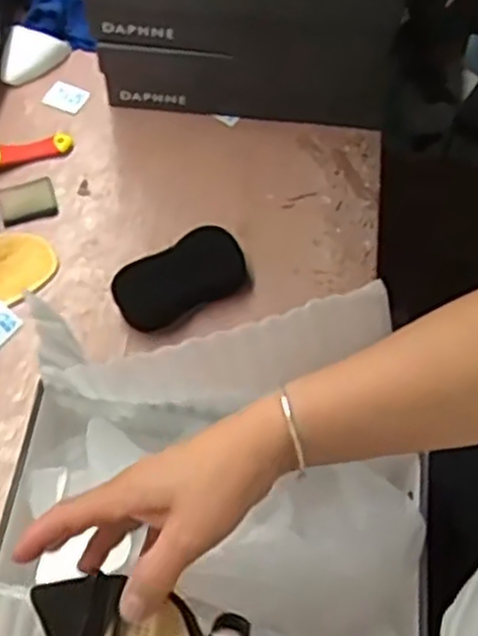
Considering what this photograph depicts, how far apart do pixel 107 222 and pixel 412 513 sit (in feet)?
1.29

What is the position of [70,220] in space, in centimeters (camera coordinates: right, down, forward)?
(-17.2, -10.0, 77.0)

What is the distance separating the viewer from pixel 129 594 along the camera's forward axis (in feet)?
1.40

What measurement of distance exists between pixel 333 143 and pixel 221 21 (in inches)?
7.28

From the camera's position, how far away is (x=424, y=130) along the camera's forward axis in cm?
127.8

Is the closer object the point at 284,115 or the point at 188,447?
the point at 188,447

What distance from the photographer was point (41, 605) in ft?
1.63

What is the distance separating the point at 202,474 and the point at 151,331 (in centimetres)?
30.4

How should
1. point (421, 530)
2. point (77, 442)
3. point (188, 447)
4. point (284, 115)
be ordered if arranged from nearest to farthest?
point (188, 447) → point (421, 530) → point (77, 442) → point (284, 115)

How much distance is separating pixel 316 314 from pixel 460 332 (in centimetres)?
7.7

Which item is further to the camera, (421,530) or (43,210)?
(43,210)

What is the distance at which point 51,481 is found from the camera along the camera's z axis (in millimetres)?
598

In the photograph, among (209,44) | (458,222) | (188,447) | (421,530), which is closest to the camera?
(188,447)

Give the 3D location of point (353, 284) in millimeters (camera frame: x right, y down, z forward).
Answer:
(108, -35, 764)

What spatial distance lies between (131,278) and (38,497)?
21.6 cm

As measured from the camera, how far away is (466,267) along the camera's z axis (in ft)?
4.71

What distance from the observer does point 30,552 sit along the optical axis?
0.45 m

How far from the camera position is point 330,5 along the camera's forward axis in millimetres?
678

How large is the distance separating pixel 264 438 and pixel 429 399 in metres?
0.09

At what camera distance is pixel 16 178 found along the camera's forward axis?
78.3 cm

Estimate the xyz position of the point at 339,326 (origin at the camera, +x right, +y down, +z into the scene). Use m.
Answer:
(0.056, 0.004, 0.457)

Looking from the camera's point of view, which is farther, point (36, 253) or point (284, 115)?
point (284, 115)

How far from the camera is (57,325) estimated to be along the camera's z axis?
0.48 meters
